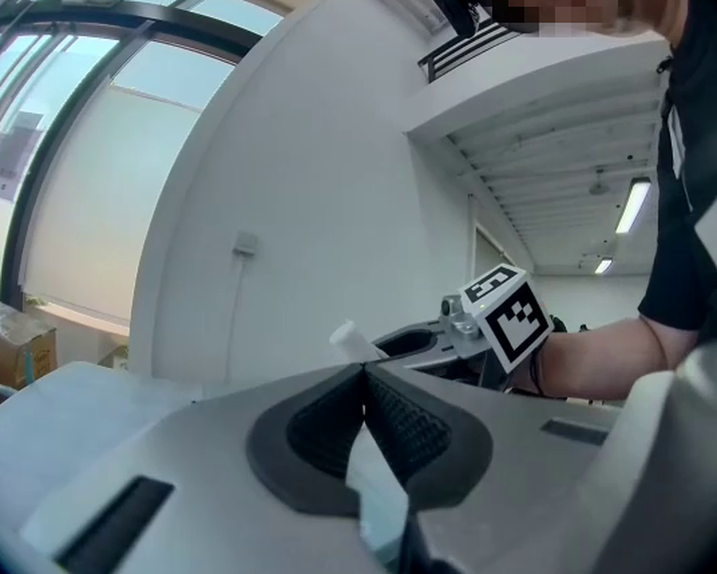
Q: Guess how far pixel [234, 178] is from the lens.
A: 68.0 centimeters
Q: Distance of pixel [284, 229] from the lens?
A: 83.7 centimeters
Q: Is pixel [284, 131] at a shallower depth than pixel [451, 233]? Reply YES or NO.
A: YES
